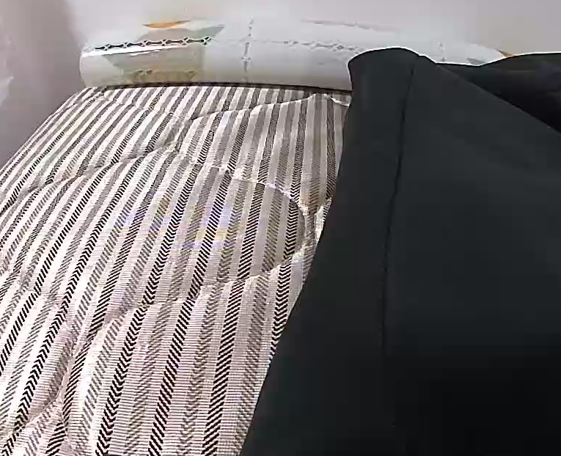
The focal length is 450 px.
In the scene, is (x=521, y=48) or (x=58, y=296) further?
(x=521, y=48)

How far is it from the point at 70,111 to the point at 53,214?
0.121 m

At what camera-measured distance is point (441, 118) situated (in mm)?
207

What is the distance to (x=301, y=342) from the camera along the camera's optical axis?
0.113 metres

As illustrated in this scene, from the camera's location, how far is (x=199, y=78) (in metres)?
0.292

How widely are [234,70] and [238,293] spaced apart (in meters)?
0.183

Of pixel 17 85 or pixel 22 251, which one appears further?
pixel 17 85

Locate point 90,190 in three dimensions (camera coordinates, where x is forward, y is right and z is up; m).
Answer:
(0.206, -0.091, 0.021)

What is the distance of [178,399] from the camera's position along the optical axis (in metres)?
0.123

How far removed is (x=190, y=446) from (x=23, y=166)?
0.195 meters

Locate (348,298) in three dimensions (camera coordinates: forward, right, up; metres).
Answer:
(0.122, 0.019, -0.019)

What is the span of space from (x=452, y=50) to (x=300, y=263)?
20.5 centimetres

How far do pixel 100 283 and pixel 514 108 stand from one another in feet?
0.769

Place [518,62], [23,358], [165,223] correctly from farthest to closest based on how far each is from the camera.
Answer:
1. [518,62]
2. [165,223]
3. [23,358]

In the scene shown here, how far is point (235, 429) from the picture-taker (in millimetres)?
117

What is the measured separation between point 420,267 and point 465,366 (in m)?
0.034

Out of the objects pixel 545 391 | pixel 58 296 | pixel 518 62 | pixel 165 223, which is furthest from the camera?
pixel 518 62

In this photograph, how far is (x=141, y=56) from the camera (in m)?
0.282

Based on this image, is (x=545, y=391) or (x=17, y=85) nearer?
(x=545, y=391)

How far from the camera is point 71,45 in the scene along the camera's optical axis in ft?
1.064

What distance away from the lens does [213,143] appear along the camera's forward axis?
0.239 meters

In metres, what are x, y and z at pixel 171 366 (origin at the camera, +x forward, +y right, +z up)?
(0.133, -0.034, -0.042)

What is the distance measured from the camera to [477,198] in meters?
0.160
